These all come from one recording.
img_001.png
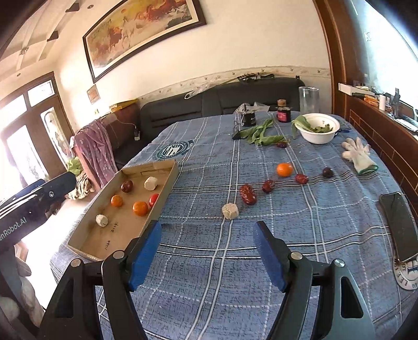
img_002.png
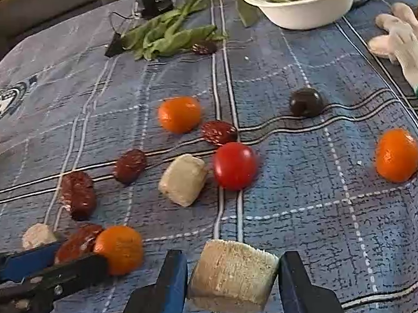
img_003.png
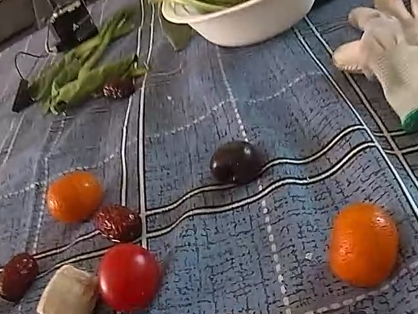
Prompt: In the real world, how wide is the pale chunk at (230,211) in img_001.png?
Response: about 2.8 centimetres

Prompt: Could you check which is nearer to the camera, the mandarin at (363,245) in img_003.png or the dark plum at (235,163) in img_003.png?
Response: the mandarin

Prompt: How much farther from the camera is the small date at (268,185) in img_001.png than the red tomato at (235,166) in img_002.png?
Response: 8.0 centimetres

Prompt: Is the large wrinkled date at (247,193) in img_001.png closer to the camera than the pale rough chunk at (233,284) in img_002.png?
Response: no

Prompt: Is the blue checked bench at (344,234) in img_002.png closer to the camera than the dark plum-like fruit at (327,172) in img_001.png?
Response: yes

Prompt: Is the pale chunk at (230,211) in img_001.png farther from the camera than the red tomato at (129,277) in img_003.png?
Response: yes

